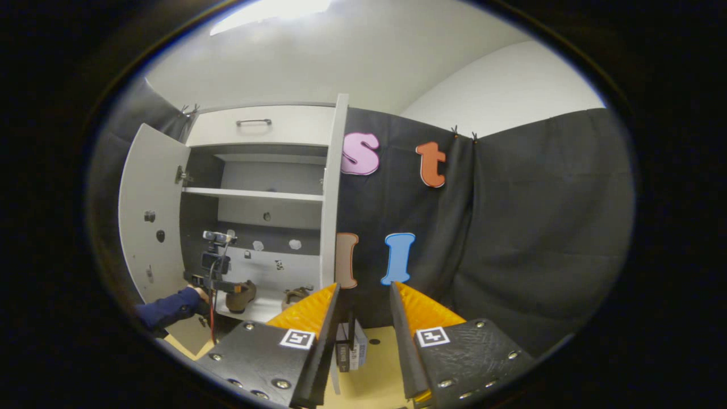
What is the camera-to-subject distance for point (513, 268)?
62.7cm

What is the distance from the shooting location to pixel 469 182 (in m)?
0.979

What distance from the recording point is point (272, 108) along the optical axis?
0.411m

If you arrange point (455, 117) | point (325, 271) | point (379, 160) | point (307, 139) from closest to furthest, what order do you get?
1. point (325, 271)
2. point (307, 139)
3. point (379, 160)
4. point (455, 117)

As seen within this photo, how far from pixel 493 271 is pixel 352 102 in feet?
8.678

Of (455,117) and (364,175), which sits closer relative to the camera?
(364,175)

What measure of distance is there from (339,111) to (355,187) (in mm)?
581

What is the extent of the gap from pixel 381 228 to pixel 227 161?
2.564ft

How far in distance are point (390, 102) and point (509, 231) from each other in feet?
7.816

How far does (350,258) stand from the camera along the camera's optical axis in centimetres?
77.1

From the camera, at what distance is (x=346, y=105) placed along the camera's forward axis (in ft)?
0.699

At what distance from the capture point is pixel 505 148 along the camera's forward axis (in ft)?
2.560

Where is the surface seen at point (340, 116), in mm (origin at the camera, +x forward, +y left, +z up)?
(210, 31, 138)

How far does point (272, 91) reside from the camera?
64.11 inches

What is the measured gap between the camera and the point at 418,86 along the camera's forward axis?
5.703 feet

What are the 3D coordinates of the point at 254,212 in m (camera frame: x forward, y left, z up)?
(0.658, 0.453, -0.016)

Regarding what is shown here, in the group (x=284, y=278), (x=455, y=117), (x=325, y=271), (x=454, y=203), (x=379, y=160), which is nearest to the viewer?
(x=325, y=271)

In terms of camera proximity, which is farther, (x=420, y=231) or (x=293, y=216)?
(x=420, y=231)

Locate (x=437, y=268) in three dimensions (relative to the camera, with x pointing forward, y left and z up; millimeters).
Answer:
(880, -393, -365)

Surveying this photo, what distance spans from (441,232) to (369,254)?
40.9 centimetres

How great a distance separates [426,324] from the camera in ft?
0.265

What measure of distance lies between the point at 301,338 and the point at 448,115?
195.6cm

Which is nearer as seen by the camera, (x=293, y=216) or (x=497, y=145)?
(x=293, y=216)
